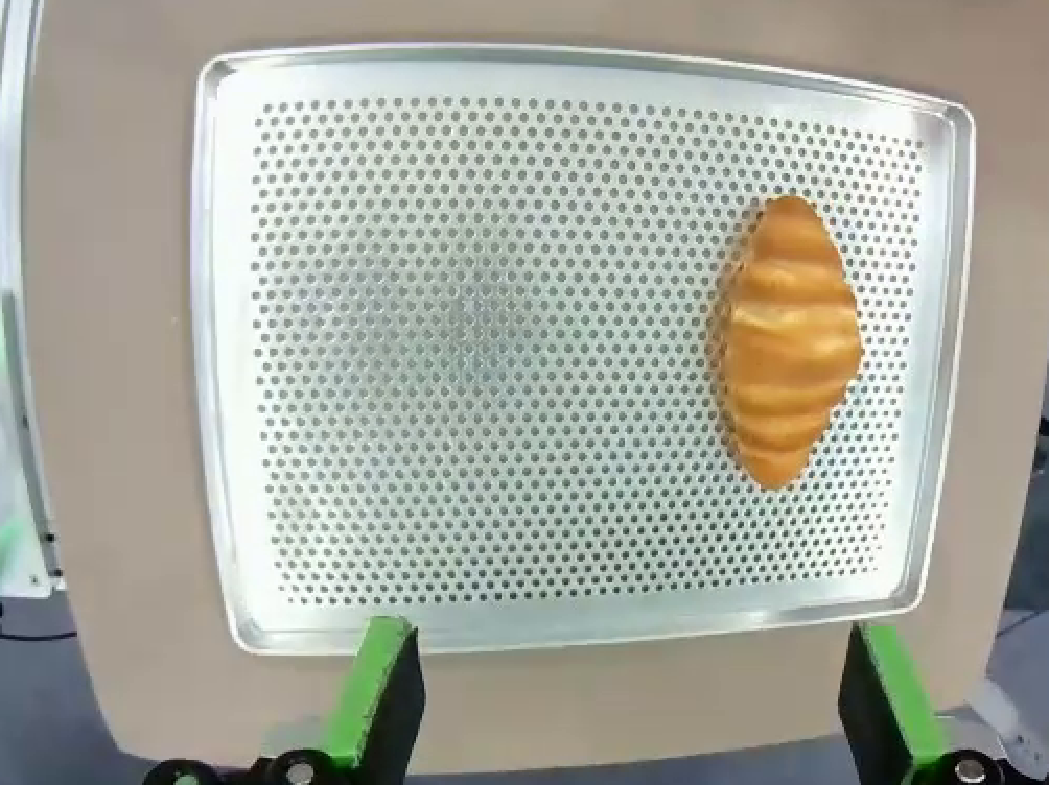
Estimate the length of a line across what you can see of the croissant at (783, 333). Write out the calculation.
Physical span ≈ 13.1 cm
Opposite edges: (764, 207), (804, 467)
Apparent span = √((804 - 764)² + (467 - 207)²) = 263 px
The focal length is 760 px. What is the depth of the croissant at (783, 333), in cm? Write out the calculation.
Depth = focal length · physical span / apparent span = 760 · 13.1 / 263 = 37.9 cm
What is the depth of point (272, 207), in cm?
32.8
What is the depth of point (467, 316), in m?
0.36
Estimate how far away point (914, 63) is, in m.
0.37
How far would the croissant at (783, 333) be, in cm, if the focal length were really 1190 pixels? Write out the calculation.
Depth = focal length · physical span / apparent span = 1190 · 13.1 / 263 = 59.3 cm
